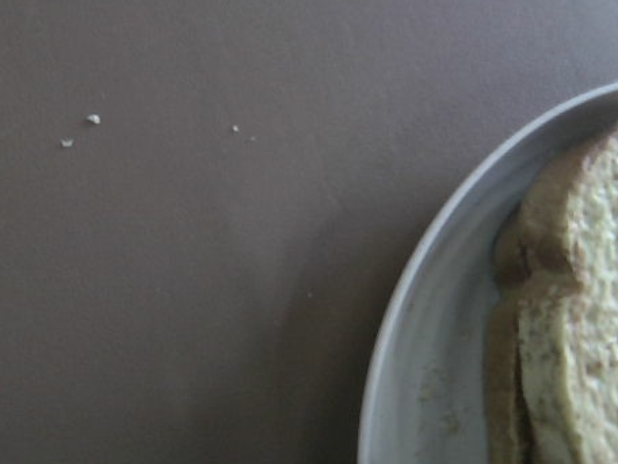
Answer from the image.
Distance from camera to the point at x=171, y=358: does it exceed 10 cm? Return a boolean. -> True
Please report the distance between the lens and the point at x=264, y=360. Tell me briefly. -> Depth: 16.6 cm.
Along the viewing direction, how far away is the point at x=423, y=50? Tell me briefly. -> I'd estimate 18.1 cm.
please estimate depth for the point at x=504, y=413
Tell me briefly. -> Depth: 16.1 cm.
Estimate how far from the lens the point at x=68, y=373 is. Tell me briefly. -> About 15.4 cm from the camera.
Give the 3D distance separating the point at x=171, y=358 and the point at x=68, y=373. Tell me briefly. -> Approximately 2.5 cm.
